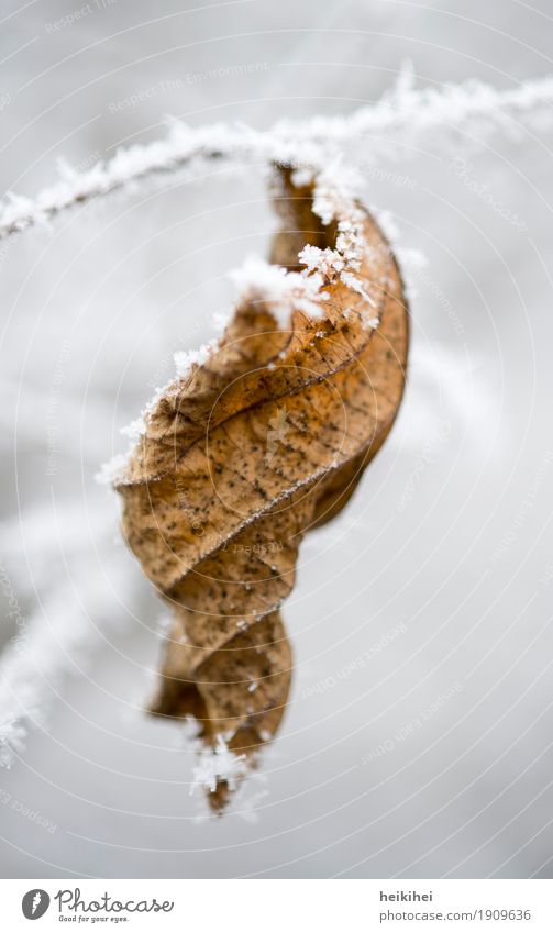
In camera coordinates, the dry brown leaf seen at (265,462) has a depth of 3.3in.
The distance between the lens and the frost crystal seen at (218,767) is 4.0in.
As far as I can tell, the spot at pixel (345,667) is 5.0in from the camera.
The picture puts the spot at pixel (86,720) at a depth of 5.0in.
